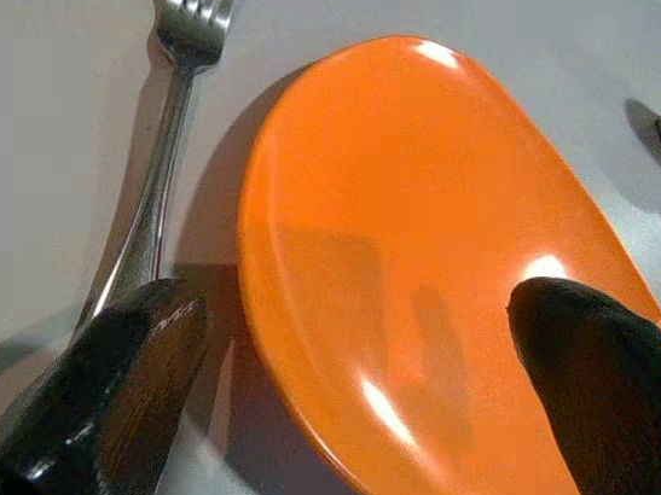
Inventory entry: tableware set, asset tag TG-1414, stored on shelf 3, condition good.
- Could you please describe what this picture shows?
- A shiny orange plate and a metal fork lie on a pale surface, with two dark gripper fingers reaching in from the bottom of the view.
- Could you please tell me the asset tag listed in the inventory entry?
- The asset tag is TG-1414.
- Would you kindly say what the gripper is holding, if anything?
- The gripper does not appear to be holding anything, as its fingers are open.
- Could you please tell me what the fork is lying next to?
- An orange plate
- From this vantage point, how far off is the steel fork at x=164, y=166? No need to be exact.
- approx. 15cm
